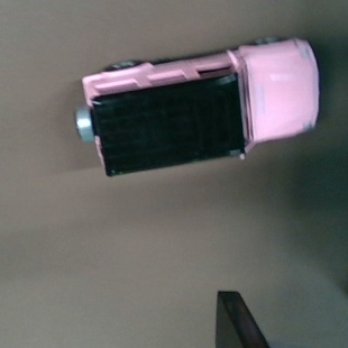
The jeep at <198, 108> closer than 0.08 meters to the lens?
No
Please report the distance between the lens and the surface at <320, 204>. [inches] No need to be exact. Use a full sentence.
From the viewpoint of this photo, the surface at <320, 204> is 10 inches away.
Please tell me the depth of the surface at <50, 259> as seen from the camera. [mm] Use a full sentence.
In camera coordinates, the surface at <50, 259> has a depth of 252 millimeters.
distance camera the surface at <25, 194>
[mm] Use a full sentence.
From where the picture was taken, the surface at <25, 194> is about 234 millimeters away.
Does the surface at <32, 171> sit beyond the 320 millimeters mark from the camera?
No
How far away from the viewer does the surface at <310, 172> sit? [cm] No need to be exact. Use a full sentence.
From the viewpoint of this photo, the surface at <310, 172> is 25 centimeters away.
